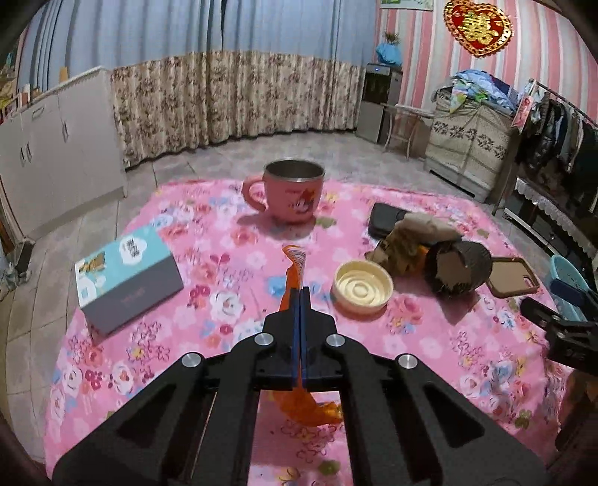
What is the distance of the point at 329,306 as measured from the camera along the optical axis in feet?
0.692

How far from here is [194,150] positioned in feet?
6.370

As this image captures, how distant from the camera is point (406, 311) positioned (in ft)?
0.685

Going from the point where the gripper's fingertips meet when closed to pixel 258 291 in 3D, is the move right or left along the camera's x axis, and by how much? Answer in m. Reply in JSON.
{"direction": "left", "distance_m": 0.039}

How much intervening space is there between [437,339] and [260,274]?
0.194m

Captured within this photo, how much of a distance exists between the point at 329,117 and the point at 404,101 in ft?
3.252

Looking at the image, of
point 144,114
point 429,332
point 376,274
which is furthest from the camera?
point 144,114

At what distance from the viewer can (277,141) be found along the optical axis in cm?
218.9

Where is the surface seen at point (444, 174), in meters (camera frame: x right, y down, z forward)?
(1.391, -0.605, 1.844)

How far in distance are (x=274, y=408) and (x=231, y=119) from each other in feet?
7.682

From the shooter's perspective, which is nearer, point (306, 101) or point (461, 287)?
point (461, 287)

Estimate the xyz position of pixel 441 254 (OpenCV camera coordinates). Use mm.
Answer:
(162, 18, 228)

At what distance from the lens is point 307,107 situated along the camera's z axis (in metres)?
2.351

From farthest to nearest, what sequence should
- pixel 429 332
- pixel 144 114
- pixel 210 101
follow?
pixel 210 101 > pixel 144 114 > pixel 429 332

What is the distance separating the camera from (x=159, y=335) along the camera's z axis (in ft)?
0.544

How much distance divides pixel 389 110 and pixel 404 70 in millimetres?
640

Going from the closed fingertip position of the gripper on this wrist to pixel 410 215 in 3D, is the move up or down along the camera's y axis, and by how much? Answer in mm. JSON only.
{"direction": "up", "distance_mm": 58}

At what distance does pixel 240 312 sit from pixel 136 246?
0.123 m

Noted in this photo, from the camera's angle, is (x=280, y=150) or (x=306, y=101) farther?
(x=306, y=101)

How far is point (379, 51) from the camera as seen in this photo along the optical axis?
1.942m

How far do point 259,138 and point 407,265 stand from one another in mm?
2356

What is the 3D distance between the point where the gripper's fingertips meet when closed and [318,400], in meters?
0.088

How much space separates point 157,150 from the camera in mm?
1696

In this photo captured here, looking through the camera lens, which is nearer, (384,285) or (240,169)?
(384,285)

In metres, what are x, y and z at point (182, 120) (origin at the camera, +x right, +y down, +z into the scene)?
(-1.038, -1.048, 1.677)

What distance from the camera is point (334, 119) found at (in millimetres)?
2591

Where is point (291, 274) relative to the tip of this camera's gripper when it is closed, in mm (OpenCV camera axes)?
(-4, -13, 8)
